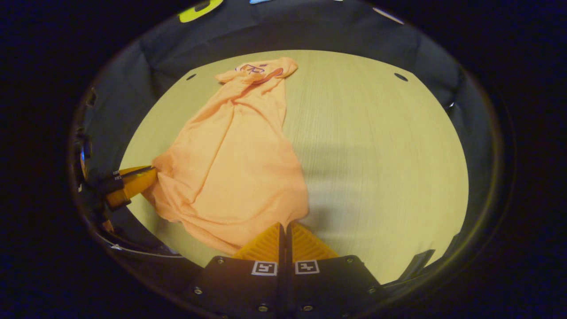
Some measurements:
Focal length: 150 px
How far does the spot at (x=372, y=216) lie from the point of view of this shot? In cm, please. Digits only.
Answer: 14.0
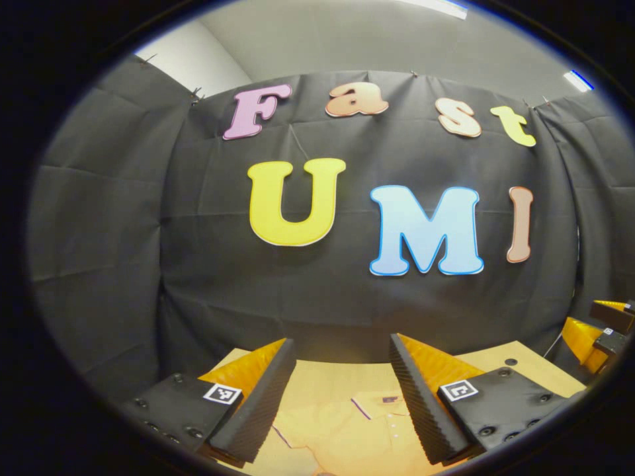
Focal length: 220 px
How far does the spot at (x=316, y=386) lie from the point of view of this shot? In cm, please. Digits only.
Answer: 49.4
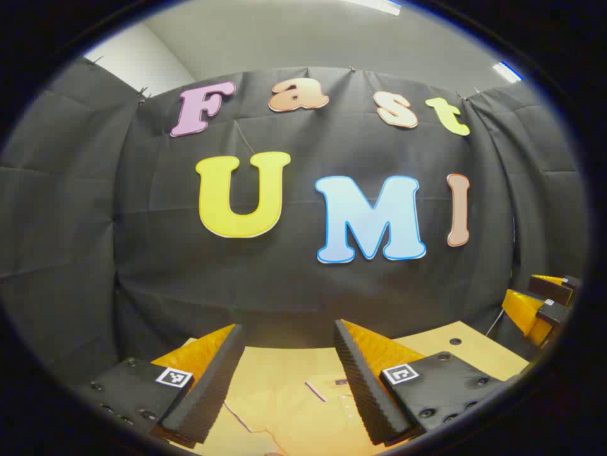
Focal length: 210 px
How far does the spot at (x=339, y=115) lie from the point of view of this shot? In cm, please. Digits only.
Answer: 77.4
